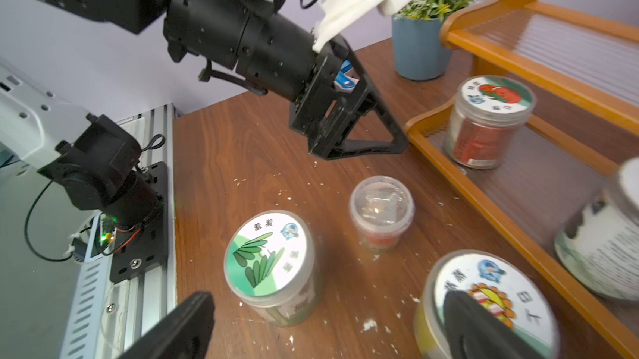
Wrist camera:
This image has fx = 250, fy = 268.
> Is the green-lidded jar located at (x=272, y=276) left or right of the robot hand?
left
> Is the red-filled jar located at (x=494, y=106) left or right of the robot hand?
right
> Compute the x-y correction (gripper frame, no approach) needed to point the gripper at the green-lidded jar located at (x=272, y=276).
left: 4 centimetres and down: 10 centimetres
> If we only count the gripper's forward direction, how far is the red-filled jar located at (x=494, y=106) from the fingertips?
roughly 24 centimetres
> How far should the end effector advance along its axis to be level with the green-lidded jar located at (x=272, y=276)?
roughly 10 centimetres
